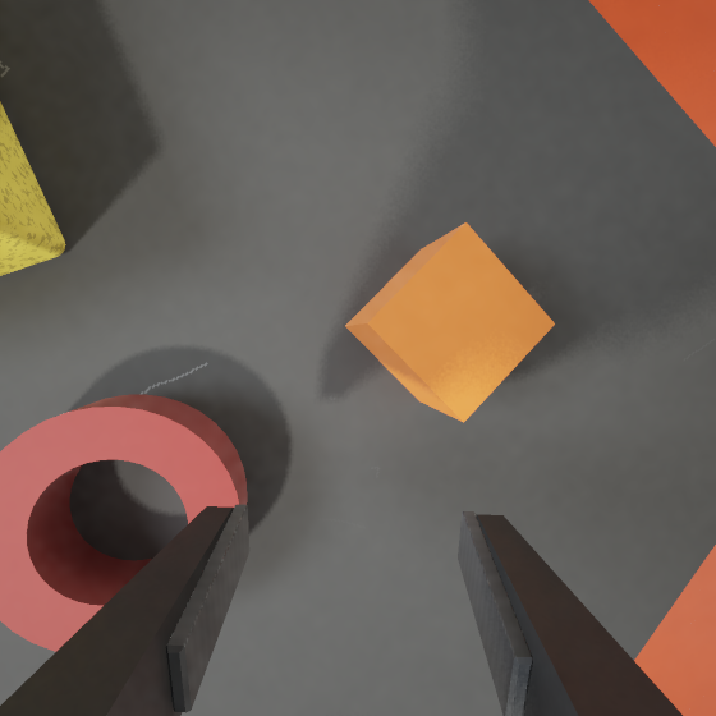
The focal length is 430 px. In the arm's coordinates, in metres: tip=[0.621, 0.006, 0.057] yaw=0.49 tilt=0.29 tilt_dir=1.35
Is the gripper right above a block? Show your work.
Block: at (451, 324)
Spot straight below the gripper: (328, 464)
Error right in the picture ≈ 0.022 m
Error up in the picture ≈ 0.039 m
Picture right, in the arm's axes = (cos(yaw), sin(yaw)) = (cos(0.49), sin(0.49)) = (0.882, 0.471)
Picture up, in the arm's axes = (-sin(yaw), cos(yaw)) = (-0.471, 0.882)
Move = error right · picture right + error up · picture up = 0.022 · (0.882, 0.471) + 0.039 · (-0.471, 0.882) = (0.001, 0.045) m
New position = tip + move = (0.621, 0.006) + (0.001, 0.045) = (0.622, 0.051) m
Distance to move = √(0.001² + 0.045²) = 0.045 m
Lined up (within 0.02 m)? 0.045 ≥ 0.02, so no
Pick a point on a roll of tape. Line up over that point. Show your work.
Roll of tape: at (40, 515)
Spot straight below the gripper: (328, 464)
Error right in the picture ≈ -0.065 m
Error up in the picture ≈ -0.005 m
Picture right, in the arm's axes = (cos(yaw), sin(yaw)) = (cos(0.49), sin(0.49)) = (0.882, 0.471)
Picture up, in the arm's axes = (-sin(yaw), cos(yaw)) = (-0.471, 0.882)
Move = error right · picture right + error up · picture up = -0.065 · (0.882, 0.471) + (-0.005) · (-0.471, 0.882) = (-0.055, -0.035) m
New position = tip + move = (0.621, 0.006) + (-0.055, -0.035) = (0.566, -0.029) m
Distance to move = √((-0.055)² + (-0.035)²) = 0.065 m
Lined up before moving (within 0.02 m)? 0.065 ≥ 0.02, so no
